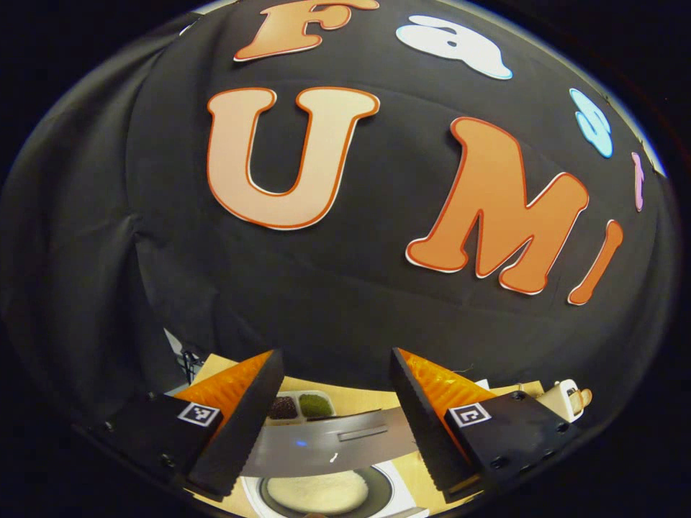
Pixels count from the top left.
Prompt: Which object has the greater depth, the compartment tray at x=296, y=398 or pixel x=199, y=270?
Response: Pixel x=199, y=270.

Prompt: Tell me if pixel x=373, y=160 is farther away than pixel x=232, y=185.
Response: No.

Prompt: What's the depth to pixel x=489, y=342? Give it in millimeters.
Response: 441 mm.

